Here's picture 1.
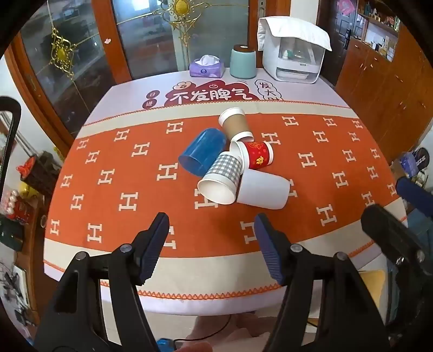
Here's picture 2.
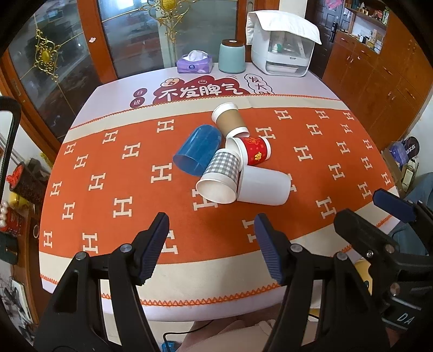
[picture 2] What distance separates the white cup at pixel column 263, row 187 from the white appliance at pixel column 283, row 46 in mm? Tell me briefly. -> Close to 633 mm.
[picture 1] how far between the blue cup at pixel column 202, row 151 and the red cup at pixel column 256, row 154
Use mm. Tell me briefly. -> Close to 110 mm.
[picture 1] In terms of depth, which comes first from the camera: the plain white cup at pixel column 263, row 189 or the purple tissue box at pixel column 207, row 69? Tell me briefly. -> Going with the plain white cup.
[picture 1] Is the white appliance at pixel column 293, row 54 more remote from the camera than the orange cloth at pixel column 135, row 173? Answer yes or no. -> yes
